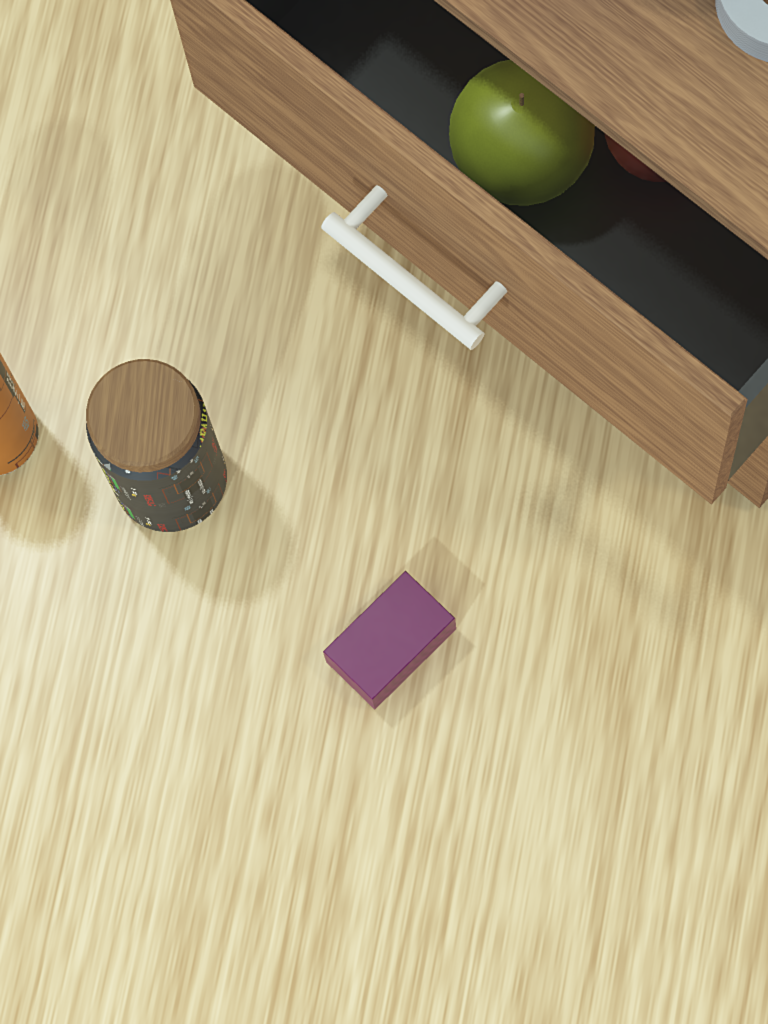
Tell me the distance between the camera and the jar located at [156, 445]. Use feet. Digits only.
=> 4.9
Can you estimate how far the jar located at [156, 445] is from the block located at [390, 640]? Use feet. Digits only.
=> 0.6
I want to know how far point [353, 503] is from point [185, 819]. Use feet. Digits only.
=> 0.7
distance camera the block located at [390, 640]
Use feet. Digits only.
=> 5.1
